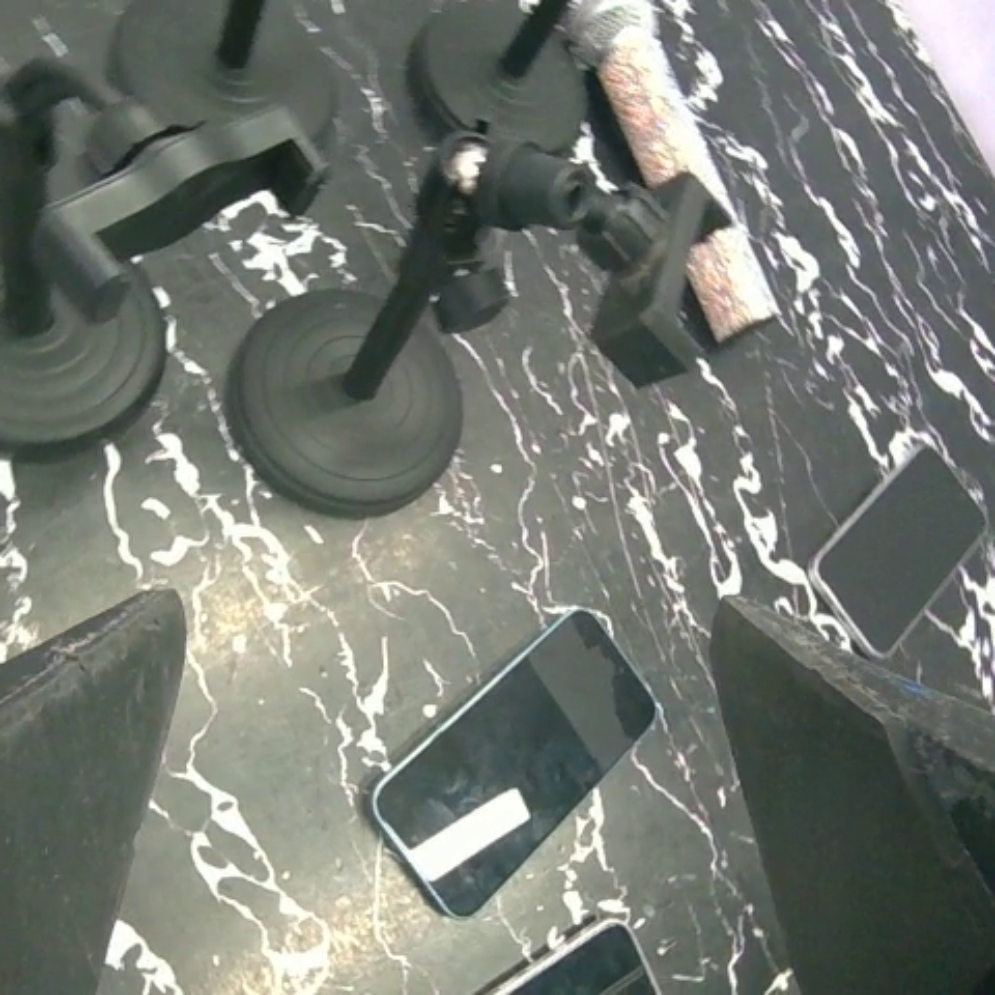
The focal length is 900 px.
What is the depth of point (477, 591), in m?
0.434
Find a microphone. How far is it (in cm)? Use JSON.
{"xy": [647, 94], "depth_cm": 52.6}
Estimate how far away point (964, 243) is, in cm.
67.4
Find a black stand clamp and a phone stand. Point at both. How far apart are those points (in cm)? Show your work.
Black stand clamp: pixel (496, 77), depth ≈ 50.8 cm
Phone stand: pixel (208, 61), depth ≈ 43.6 cm
Gap in the image plane ≈ 14.6 cm
Depth gap = 50.8 - 43.6 = 7.2 cm
Total distance = √(gap in the image plane² + depth gap²) = √(14.6² + 7.2²) = 16.3 cm
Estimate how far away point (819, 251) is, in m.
0.604
